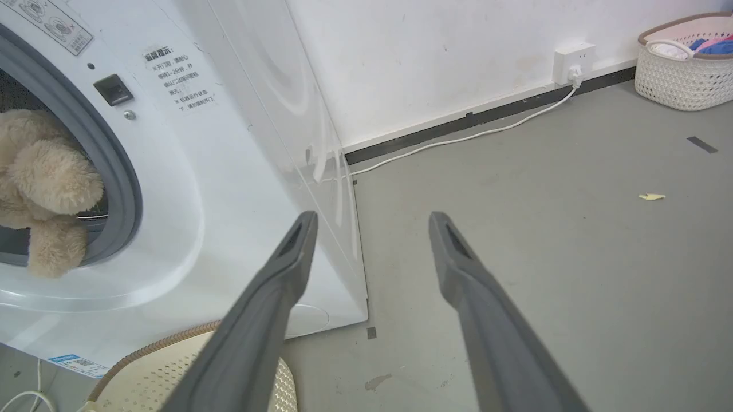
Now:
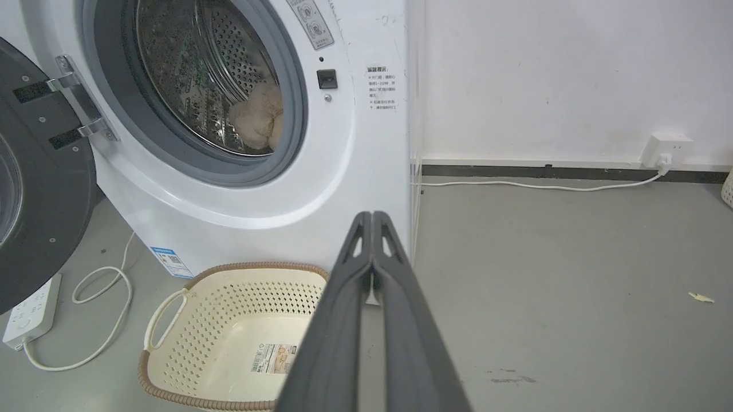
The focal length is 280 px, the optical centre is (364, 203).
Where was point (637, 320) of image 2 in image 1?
[601, 242]
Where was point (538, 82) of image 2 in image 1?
[428, 31]
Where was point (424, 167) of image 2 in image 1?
[347, 156]
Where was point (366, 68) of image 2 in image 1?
[144, 57]
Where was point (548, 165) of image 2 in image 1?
[469, 113]
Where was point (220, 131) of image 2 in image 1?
hidden
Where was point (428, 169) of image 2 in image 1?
[352, 156]
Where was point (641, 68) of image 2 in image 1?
out of view
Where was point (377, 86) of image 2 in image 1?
[172, 76]
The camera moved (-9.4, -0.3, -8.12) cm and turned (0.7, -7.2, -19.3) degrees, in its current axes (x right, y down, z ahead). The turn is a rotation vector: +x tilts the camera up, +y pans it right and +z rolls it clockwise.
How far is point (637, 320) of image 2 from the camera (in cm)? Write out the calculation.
In image 1: (601, 242)
Lens distortion: too large to triangulate
Depth ≈ 52.7 cm
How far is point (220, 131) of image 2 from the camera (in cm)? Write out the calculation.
In image 1: hidden, so can't triangulate
Depth ≈ 64.9 cm
